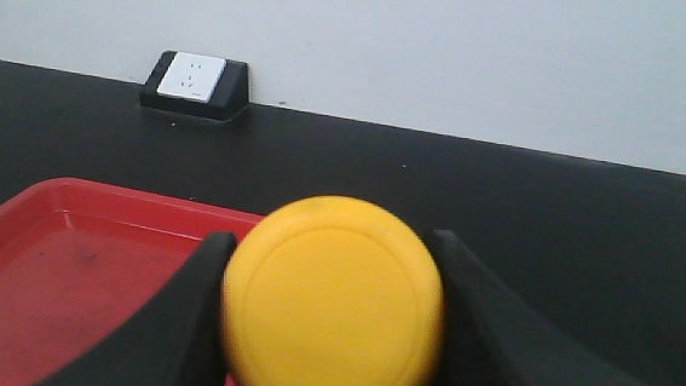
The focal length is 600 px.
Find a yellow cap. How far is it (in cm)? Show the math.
Position in the image: (333, 288)
Edge pixels: (223, 315), (442, 315)
Span in the image = 442 - 223 = 219 px
Physical span ≈ 3.5 cm
Depth = focal length · physical span / span in the image = 600 · 3.5 / 219 = 9.6 cm
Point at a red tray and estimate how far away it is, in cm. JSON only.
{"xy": [45, 276], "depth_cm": 55.6}
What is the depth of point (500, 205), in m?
0.731
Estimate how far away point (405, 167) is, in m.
0.804
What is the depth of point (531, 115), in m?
0.867
